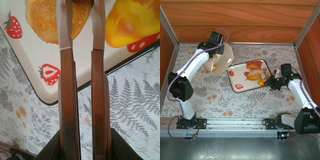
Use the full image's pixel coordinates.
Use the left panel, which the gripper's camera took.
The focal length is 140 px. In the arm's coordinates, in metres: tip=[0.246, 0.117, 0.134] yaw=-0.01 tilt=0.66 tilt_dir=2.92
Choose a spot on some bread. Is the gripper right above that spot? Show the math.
Bread: at (43, 17)
Where the gripper would land: (142, 85)
Error right in the image: about -0.067 m
Error up in the image: about 0.081 m
Image right, in the arm's axes = (cos(yaw), sin(yaw)) = (cos(-0.01), sin(-0.01)) = (1.000, -0.010)
Image up, in the arm's axes = (-sin(yaw), cos(yaw)) = (0.010, 1.000)
Move = error right * image right + error up * image up = -0.067 * (1.000, -0.010) + 0.081 * (0.010, 1.000) = (-0.066, 0.082) m
Target = tip + move = (0.246, 0.117) + (-0.066, 0.082) = (0.180, 0.199) m
Length of the move = sqrt((-0.066)^2 + 0.082^2) = 0.105 m
Lined up (within 0.02 m)? 0.105 >= 0.02, so no
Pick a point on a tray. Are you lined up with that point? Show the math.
Tray: at (38, 86)
Where the gripper would land: (142, 85)
Error right in the image: about -0.218 m
Error up in the image: about -0.040 m
Image right, in the arm's axes = (cos(yaw), sin(yaw)) = (cos(-0.01), sin(-0.01)) = (1.000, -0.010)
Image up, in the arm's axes = (-sin(yaw), cos(yaw)) = (0.010, 1.000)
Move = error right * image right + error up * image up = -0.218 * (1.000, -0.010) + (-0.040) * (0.010, 1.000) = (-0.218, -0.038) m
Target = tip + move = (0.246, 0.117) + (-0.218, -0.038) = (0.028, 0.079) m
Length of the move = sqrt((-0.218)^2 + (-0.038)^2) = 0.221 m
Lined up (within 0.02 m)? 0.221 >= 0.02, so no
